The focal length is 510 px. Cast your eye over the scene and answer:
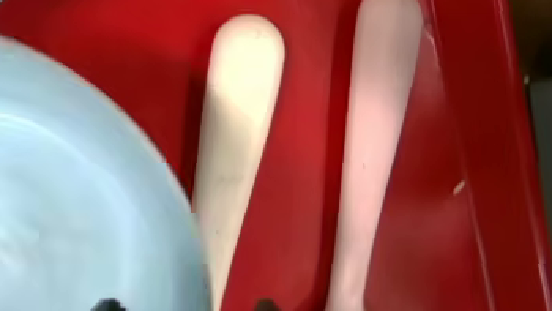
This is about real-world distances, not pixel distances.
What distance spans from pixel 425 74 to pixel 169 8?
87 millimetres

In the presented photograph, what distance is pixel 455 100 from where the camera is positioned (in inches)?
7.19

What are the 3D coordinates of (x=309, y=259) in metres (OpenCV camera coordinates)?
(0.010, 0.034, 0.171)

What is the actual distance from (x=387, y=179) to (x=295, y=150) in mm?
31

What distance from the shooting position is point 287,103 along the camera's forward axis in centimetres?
16.2

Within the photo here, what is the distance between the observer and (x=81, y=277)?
0.423 ft

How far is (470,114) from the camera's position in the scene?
18.2 centimetres

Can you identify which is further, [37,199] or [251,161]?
[251,161]

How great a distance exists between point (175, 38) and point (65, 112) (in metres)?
0.046

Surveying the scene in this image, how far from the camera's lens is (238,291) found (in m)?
0.164

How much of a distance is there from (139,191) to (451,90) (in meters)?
0.113

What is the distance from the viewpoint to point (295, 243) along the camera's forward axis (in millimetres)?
169

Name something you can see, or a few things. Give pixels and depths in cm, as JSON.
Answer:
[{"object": "spoon", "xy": [237, 130], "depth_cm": 15.2}]

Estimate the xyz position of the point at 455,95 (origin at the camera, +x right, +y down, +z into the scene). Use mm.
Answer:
(59, -20, 182)

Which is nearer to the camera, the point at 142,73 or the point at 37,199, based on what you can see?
the point at 37,199

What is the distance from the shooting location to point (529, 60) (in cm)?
19.3

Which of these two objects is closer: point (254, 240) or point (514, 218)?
point (254, 240)

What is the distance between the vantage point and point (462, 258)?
0.193m
